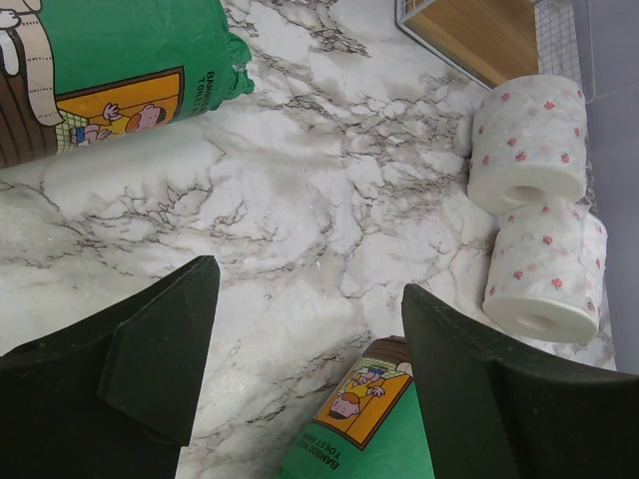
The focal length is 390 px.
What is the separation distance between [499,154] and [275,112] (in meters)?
0.235

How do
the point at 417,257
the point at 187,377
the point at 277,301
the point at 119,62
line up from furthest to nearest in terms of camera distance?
1. the point at 417,257
2. the point at 277,301
3. the point at 119,62
4. the point at 187,377

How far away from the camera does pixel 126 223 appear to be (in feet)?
0.753

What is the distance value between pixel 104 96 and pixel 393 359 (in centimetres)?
22.1

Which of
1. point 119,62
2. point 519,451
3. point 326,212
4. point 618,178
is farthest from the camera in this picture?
point 618,178

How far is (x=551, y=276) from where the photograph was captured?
1.228 feet

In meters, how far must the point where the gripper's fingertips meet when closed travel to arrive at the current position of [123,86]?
0.116

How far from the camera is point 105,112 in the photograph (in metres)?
0.166

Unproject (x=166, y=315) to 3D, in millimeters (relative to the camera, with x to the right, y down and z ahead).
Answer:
(-42, 19, 105)

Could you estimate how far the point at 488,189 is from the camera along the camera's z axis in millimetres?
420

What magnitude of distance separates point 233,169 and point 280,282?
3.47 inches

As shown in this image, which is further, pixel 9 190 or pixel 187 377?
pixel 9 190

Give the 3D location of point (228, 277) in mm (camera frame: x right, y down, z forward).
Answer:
(-64, 23, 264)

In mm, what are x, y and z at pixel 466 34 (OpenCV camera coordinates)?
(173, -252, 464)

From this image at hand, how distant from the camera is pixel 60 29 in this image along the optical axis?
0.136 meters

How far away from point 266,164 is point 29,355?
232 millimetres

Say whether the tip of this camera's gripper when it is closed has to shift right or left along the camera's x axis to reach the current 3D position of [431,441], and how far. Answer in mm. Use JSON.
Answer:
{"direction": "right", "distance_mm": 39}

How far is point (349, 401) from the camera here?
24.8cm

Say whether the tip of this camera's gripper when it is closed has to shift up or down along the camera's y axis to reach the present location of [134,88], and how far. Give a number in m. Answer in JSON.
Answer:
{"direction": "up", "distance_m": 0.086}

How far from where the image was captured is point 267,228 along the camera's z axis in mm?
286

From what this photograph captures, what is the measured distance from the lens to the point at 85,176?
22.0cm

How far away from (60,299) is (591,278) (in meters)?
0.436

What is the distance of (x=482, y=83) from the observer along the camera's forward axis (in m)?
0.493

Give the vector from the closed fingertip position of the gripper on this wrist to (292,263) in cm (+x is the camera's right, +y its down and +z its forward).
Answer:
(-1.6, -0.4, 14.7)

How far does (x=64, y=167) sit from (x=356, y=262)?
0.218 metres

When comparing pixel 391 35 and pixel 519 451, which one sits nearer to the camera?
pixel 519 451

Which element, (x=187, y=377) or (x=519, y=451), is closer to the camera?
(x=519, y=451)
